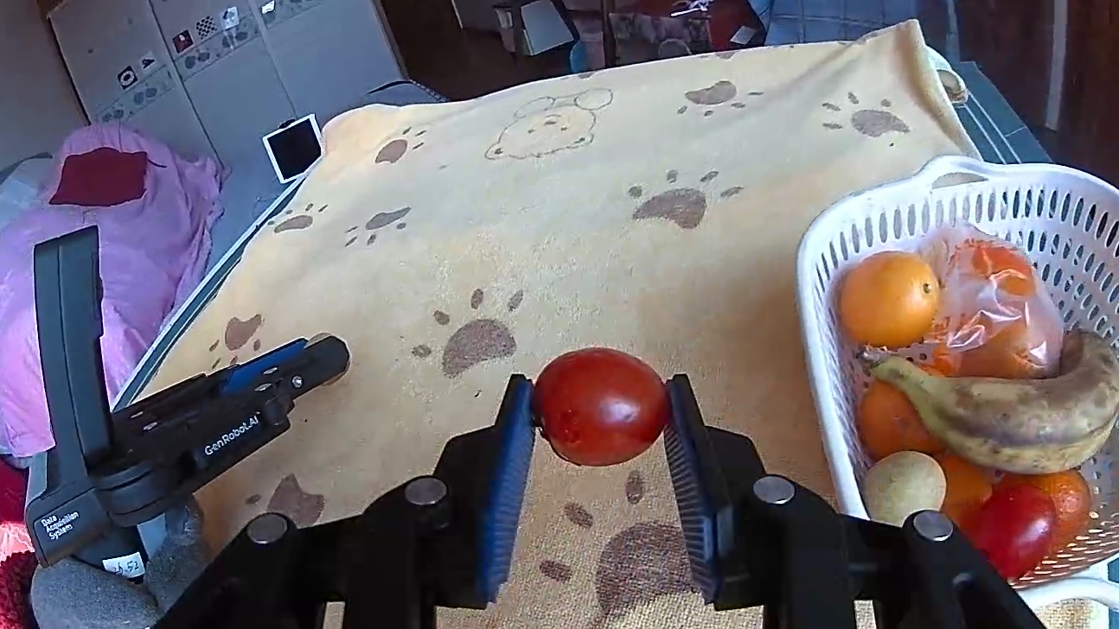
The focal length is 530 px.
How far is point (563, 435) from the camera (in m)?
0.108
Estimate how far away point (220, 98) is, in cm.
289.7
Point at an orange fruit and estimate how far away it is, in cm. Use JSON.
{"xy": [891, 295], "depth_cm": 16.6}
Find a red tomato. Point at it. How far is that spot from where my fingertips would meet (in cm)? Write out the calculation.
Where the fingertips would meet: at (598, 405), depth ~ 12.9 cm
Red tomato: at (597, 400), depth ~ 10.7 cm
Forward = object depth - fingertip depth = 10.7 - 12.9 = -2.2 cm
Right of the fingertips ~ 0.0 cm
Down from the fingertips ~ -0.7 cm
Straight-line distance = sqrt(forward**2 + right**2 + down**2) = sqrt((-2.2)**2 + 0.0**2 + (-0.7)**2) = 2.3 cm
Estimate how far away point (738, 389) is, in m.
0.222
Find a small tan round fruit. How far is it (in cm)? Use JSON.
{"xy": [904, 482], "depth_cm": 12.1}
